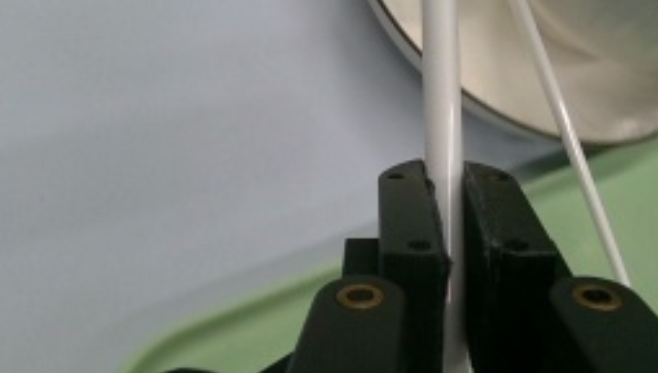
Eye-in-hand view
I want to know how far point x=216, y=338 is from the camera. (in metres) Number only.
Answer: 0.174
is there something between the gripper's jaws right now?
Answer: Yes, a white rod.
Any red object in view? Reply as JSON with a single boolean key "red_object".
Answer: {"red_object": false}
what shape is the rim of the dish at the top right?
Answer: It's curved, like part of a circle.
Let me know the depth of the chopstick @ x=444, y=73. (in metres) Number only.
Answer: 0.117
